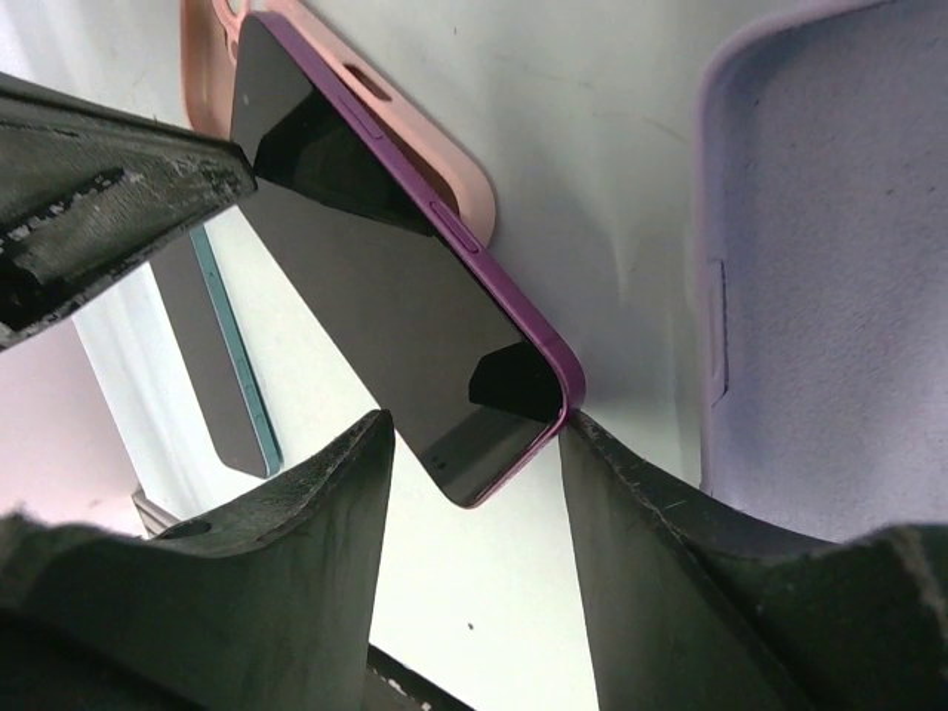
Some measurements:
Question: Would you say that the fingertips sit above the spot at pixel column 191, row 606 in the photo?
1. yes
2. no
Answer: 1.

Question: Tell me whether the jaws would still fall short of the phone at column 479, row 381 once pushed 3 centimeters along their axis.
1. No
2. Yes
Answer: 1.

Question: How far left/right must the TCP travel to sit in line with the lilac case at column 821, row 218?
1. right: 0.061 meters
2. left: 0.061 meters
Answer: 1.

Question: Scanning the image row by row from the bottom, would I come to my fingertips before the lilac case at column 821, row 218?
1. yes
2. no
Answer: 1.

